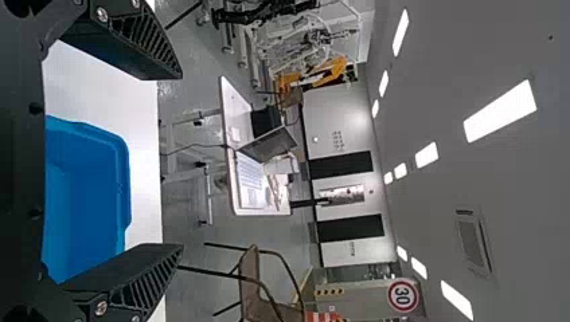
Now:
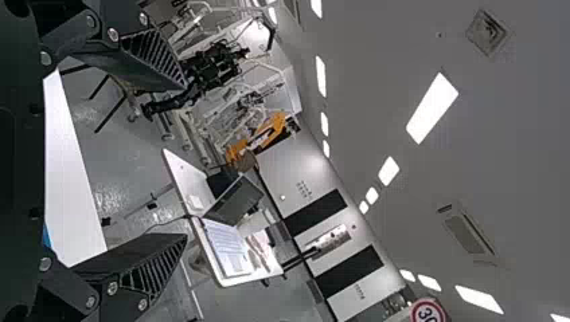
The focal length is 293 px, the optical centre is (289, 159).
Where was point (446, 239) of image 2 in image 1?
[453, 239]
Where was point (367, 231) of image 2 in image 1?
[382, 200]
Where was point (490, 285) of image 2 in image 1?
[474, 294]
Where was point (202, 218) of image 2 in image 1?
[236, 150]
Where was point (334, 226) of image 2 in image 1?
[353, 183]
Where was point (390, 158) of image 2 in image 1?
[433, 145]
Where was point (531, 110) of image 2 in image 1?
out of view
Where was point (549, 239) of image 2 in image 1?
[552, 281]
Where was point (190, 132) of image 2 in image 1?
[249, 49]
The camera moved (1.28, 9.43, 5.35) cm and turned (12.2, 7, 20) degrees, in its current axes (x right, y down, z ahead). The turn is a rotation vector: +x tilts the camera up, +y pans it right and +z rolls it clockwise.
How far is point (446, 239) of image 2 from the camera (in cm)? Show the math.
Same point in image 1: (453, 239)
Lens distortion: small
Corrected for the turn = (453, 239) rotated by (-12.2, -7, -20) degrees = (445, 245)
Disparity in y = 245 - 239 = 6 px, too small to triangulate
Depth: about 445.2 cm
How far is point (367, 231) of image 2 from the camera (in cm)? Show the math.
Same point in image 1: (382, 200)
Lens distortion: small
Corrected for the turn = (382, 200) rotated by (-12.2, -7, -20) degrees = (367, 233)
Disparity in y = 233 - 231 = 2 px, too small to triangulate
Depth: about 846.1 cm
